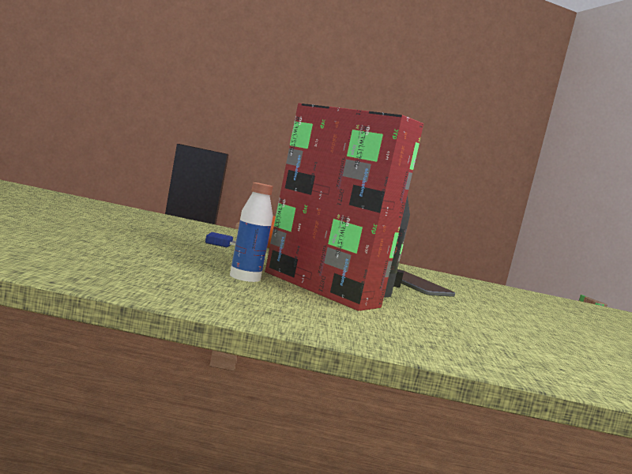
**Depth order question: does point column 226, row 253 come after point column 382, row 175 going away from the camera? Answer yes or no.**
Yes.

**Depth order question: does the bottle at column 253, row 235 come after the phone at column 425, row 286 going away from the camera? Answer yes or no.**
No.

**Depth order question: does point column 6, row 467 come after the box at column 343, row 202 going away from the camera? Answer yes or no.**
Yes.

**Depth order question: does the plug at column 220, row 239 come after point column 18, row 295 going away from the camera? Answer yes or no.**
Yes.

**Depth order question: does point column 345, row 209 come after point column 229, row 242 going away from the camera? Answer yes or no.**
No.

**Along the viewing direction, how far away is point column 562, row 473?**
210.6 centimeters.

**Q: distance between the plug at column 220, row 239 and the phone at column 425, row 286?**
39.4 centimeters.

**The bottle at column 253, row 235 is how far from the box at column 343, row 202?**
13.9 centimeters.

